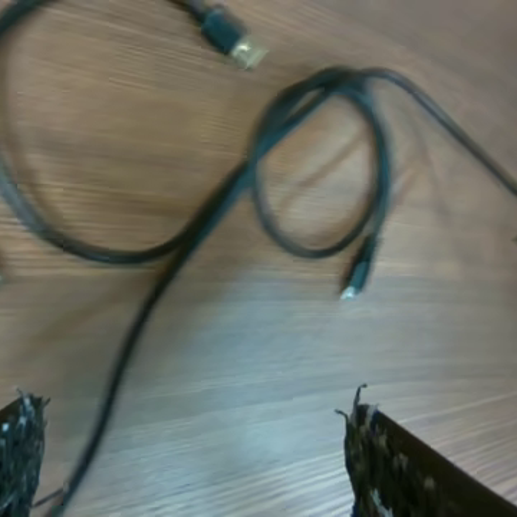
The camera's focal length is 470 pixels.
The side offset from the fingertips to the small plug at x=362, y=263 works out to 4 inches right.
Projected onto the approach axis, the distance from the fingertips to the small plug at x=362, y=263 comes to 8 inches.
